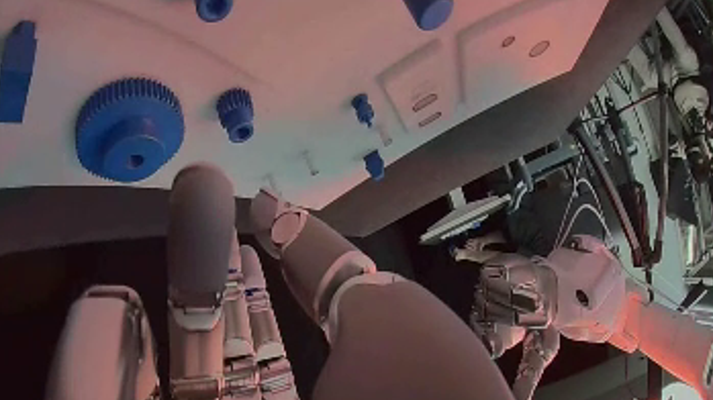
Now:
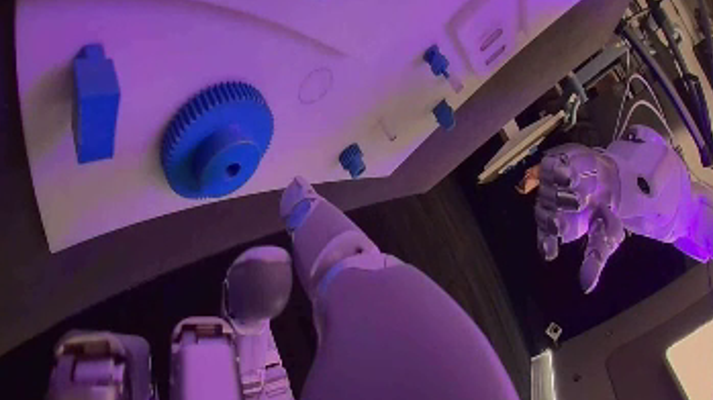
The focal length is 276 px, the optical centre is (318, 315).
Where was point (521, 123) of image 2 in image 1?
[468, 196]
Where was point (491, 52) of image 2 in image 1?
[425, 115]
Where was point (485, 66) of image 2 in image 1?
[418, 127]
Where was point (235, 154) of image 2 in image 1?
[140, 146]
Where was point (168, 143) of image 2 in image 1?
[82, 120]
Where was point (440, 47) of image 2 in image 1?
[368, 97]
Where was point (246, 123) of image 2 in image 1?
[157, 121]
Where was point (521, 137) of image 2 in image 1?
[466, 210]
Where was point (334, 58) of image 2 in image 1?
[249, 80]
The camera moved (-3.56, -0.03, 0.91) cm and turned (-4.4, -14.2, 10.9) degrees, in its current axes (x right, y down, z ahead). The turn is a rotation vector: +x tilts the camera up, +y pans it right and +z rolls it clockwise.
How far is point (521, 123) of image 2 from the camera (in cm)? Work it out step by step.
In image 1: (468, 196)
Lens distortion: too large to triangulate
Depth by eye ≈ 119.1 cm
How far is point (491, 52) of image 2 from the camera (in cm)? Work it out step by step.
In image 1: (425, 115)
Lens distortion: too large to triangulate
Depth by eye ≈ 17.7 cm
